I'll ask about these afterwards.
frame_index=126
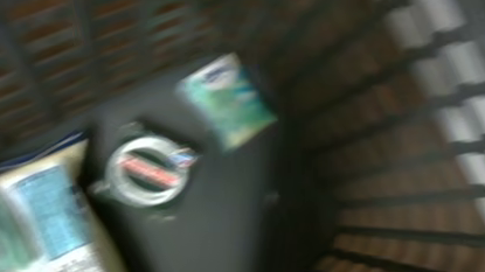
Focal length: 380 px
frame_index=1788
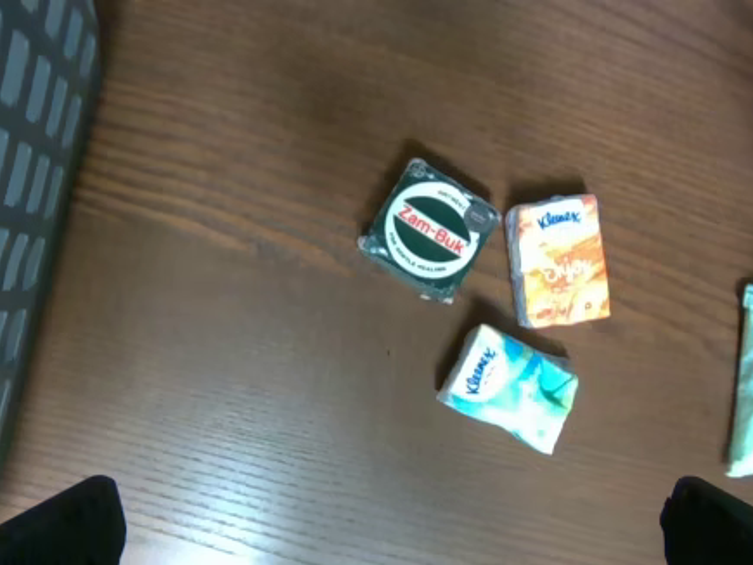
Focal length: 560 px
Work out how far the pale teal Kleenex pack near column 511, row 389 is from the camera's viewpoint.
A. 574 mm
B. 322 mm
B
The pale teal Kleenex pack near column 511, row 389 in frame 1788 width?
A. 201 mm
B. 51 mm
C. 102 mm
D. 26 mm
B
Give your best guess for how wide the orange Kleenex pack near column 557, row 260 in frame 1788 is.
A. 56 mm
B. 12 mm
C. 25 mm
A
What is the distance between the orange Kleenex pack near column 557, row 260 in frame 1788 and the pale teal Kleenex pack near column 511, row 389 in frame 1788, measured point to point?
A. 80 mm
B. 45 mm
A
